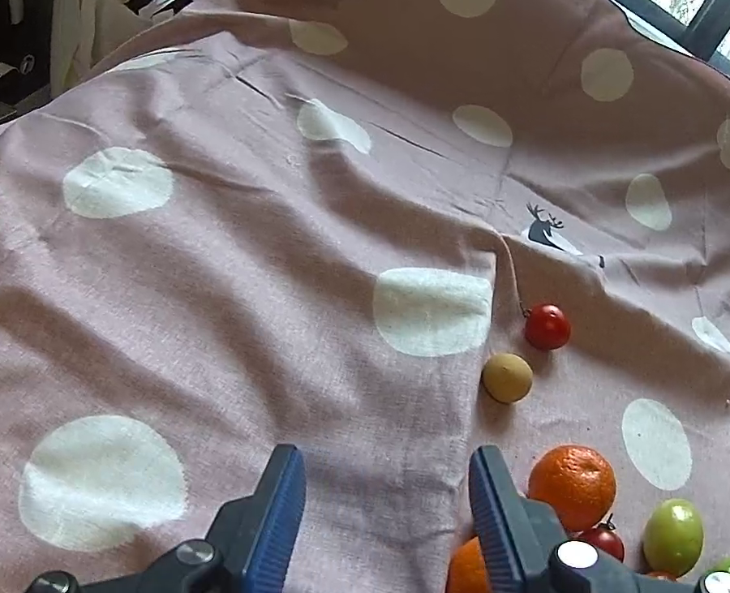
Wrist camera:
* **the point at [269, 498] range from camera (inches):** 3.5
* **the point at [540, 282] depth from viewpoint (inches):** 12.3
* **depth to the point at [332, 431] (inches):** 8.3
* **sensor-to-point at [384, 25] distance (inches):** 19.6
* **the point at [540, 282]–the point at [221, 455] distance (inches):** 8.8
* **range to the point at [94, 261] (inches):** 8.9
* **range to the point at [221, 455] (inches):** 7.5
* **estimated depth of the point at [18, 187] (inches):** 9.2
